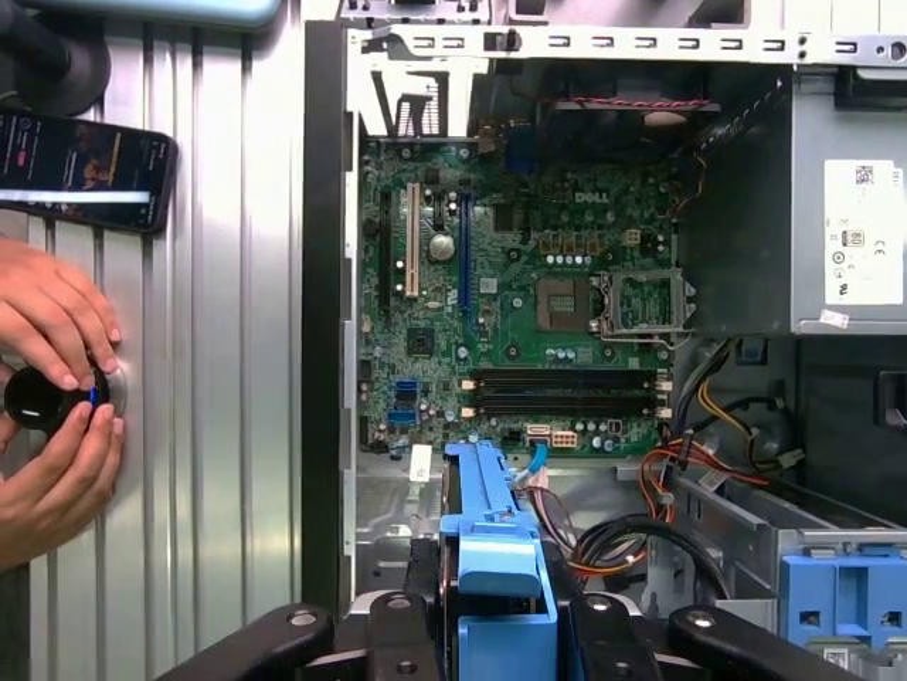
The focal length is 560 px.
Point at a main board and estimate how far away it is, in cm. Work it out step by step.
Position in the image: (520, 297)
Opposite edges: (520, 450), (522, 157)
Size in pixels = √((522 − 520)² + (450 − 157)²) = 293 px
Actual size ≈ 22.4 cm
Depth = focal length × actual size / size in pixels = 560 × 22.4 / 293 = 42.8 cm
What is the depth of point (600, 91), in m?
0.29
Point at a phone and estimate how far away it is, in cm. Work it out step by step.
Position in the image: (67, 169)
Opposite edges: (75, 220), (91, 122)
Size in pixels = √((91 − 75)² + (220 − 122)²) = 99 px
Actual size ≈ 7.8 cm
Depth = focal length × actual size / size in pixels = 560 × 7.8 / 99 = 44.1 cm
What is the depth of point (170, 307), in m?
0.45
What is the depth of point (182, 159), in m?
0.45
